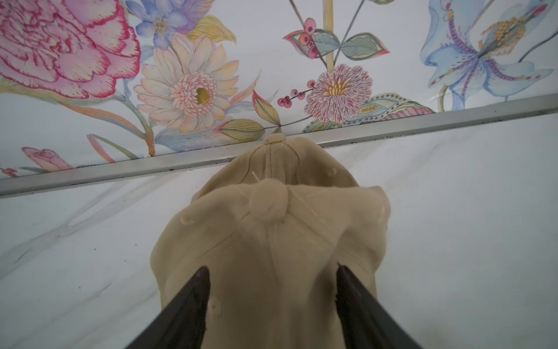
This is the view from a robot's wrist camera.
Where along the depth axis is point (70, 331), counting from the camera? 197mm
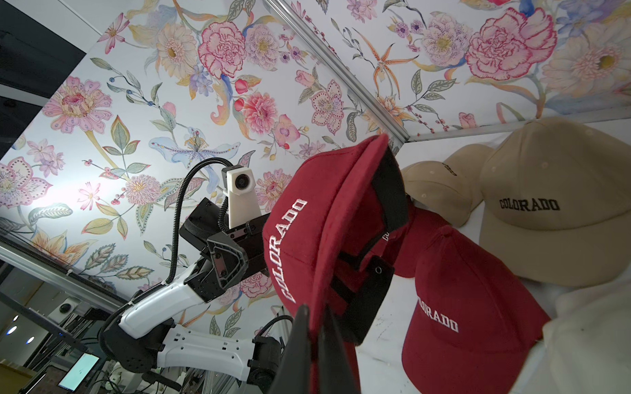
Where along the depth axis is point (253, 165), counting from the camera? 802mm
